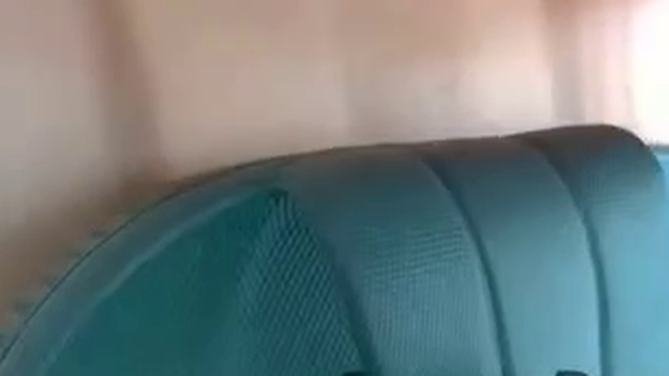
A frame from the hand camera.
i need the depth for pixel x=379, y=324
Use cm. Number only.
10.3
What's the z-distance of pixel x=182, y=77 from the camera? Use cm. Number only.
14.4
How far does pixel x=147, y=114 sit from pixel x=182, y=77? Use cm. Number only.
1.0
